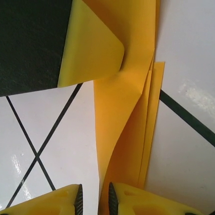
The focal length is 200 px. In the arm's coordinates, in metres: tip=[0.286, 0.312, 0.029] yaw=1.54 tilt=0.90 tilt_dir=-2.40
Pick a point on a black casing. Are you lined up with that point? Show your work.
Black casing: pixel (7, 45)
Where the gripper would land if lowered straight down: (118, 187)
Offset right in the image ≈ -0.009 m
Offset up in the image ≈ 0.063 m
Image right, in the arm's axes = (cos(yaw), sin(yaw)) = (cos(1.54), sin(1.54)) = (0.031, 1.000)
Image up, in the arm's axes = (-sin(yaw), cos(yaw)) = (-1.000, 0.031)
Move = offset right × image right + offset up × image up = -0.009 × (0.031, 1.000) + 0.063 × (-1.000, 0.031) = (-0.063, -0.007) m
Target = tip + move = (0.286, 0.312) + (-0.063, -0.007) = (0.223, 0.305) m
Length of the move = √((-0.063)² + (-0.007)²) = 0.063 m
Lined up (within 0.02 m)? 0.063 ≥ 0.02, so no
